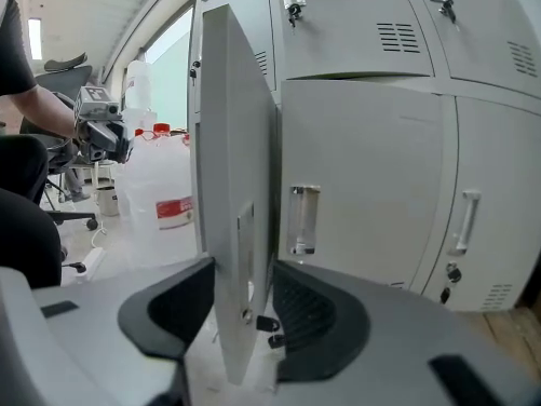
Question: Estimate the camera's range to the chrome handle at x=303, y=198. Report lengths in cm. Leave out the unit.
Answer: 22

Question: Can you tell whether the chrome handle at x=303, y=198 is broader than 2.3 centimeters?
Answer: yes

